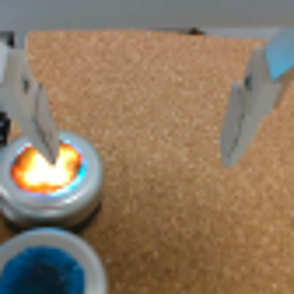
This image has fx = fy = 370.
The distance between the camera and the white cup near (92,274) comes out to 20 cm.
